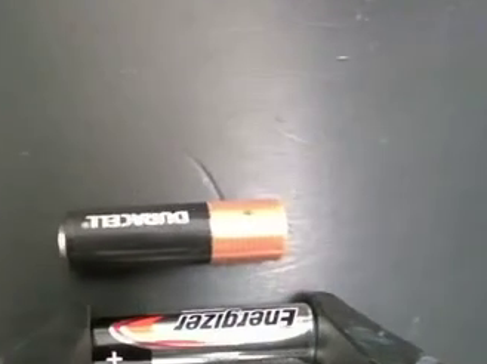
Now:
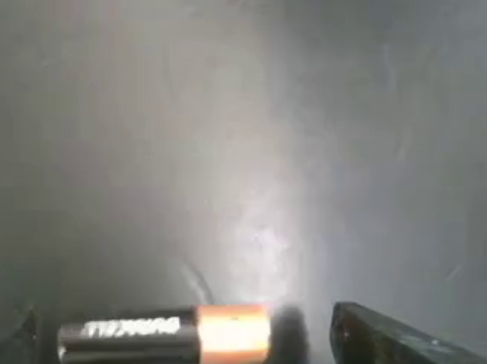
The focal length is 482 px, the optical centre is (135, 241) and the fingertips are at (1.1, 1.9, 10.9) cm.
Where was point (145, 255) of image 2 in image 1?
[147, 152]
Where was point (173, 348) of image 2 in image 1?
[183, 240]
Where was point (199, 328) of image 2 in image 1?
[209, 221]
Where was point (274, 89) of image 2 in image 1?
out of view
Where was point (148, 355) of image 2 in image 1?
[156, 249]
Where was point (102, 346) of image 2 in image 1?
[106, 238]
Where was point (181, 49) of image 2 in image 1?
out of view
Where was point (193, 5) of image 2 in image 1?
out of view
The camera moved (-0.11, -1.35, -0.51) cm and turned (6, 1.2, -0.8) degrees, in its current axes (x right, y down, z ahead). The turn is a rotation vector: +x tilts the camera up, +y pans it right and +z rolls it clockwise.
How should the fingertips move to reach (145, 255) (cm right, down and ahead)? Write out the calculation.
In image 1: (147, 152)
Lens distortion: small
Corrected for the turn = (147, 152) rotated by (-6, -1.2, 0.8) degrees = (138, 204)
Disparity in y = 204 - 255 = -51 px
Pixels from centre = 204 - 241 = -37 px
Depth = (focal length · move down - pixels from centre · move ahead) / disparity = (482 · (-1.35) - (-37) · (-0.51)) / (-51) = (-650.7 - 18.87) / (-51) = -669.57 / (-51) = 13.1 cm
Right of the camera = (x - centre x) · depth / focal length = (145 - 135) · 13.1 / 482 = 0.3 cm
Down from the camera = (y - centre y) · depth / focal length = (255 - 241) · 13.1 / 482 = 0.4 cm
From the fingertips = (right, down, depth) - fingertips = (0.3, 0.4, 13.1) - (1.1, 1.9, 10.9) = (-0.8, -1.5, 2.2) cm
Between the fingers? no
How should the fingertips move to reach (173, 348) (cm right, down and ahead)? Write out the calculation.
In image 1: (183, 240)
Lens distortion: small
Corrected for the turn = (183, 240) rotated by (-6, -1.2, 0.8) degrees = (173, 291)
Disparity in y = 291 - 348 = -57 px
Pixels from centre = 291 - 241 = 50 px
Depth = (focal length · move down - pixels from centre · move ahead) / disparity = (482 · (-1.35) - 50 · (-0.51)) / (-57) = (-650.7 - (-25.5)) / (-57) = -625.2 / (-57) = 11.0 cm
Right of the camera = (x - centre x) · depth / focal length = (173 - 135) · 11.0 / 482 = 0.9 cm
Down from the camera = (y - centre y) · depth / focal length = (348 - 241) · 11.0 / 482 = 2.4 cm
From the fingertips = (right, down, depth) - fingertips = (0.9, 2.4, 11.0) - (1.1, 1.9, 10.9) = (-0.2, 0.5, 0.1) cm
Between the fingers? yes
